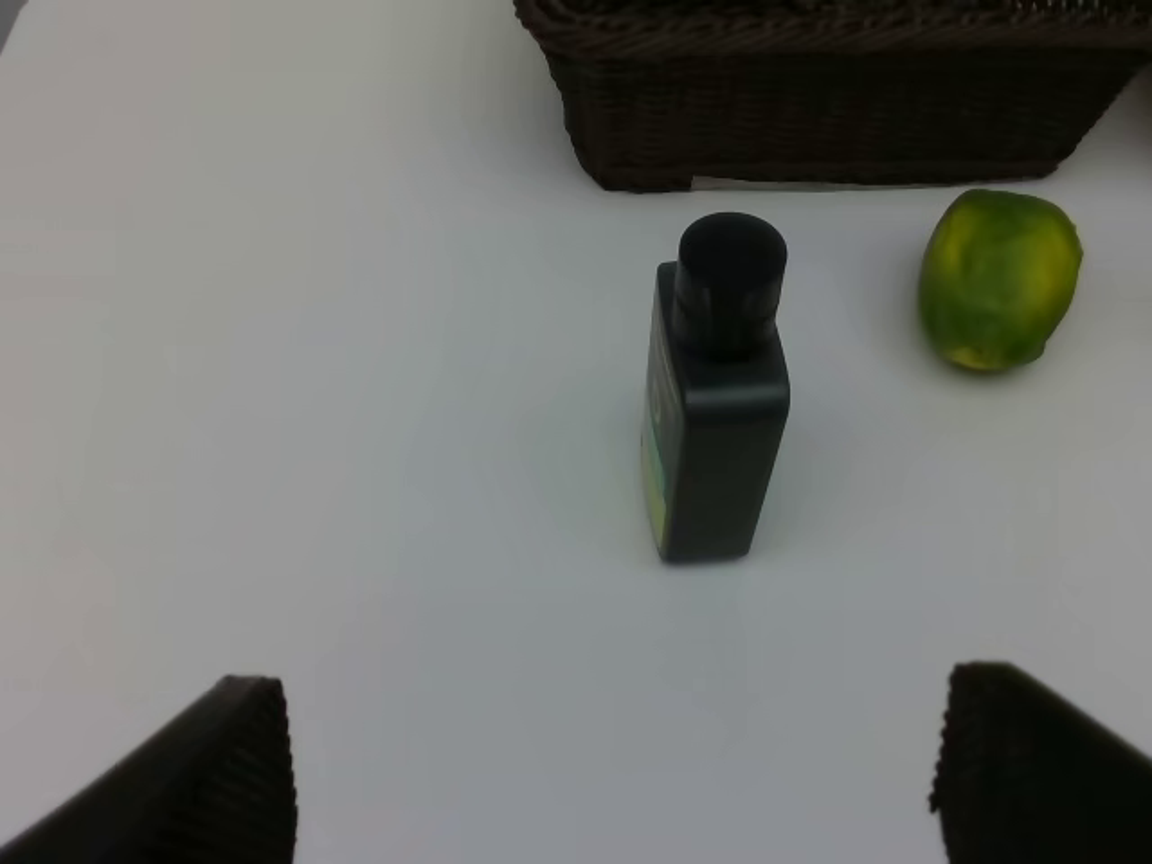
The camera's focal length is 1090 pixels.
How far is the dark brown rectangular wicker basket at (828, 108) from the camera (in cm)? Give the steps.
Physical size ≈ 24.4 cm
Edges: (560, 96), (1116, 96)
Size in the image = 1116 - 560 = 556 px
Depth = focal length · physical size / size in the image = 1090 · 24.4 / 556 = 47.8 cm
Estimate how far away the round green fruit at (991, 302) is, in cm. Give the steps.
Physical size ≈ 7.7 cm
Edges: (976, 371), (1017, 194)
Size in the image = √((1017 - 976)² + (371 - 194)²) = 182 px
Depth = focal length · physical size / size in the image = 1090 · 7.7 / 182 = 46.1 cm
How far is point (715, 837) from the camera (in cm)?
35.4
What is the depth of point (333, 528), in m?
0.42
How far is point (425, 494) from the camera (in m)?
0.43
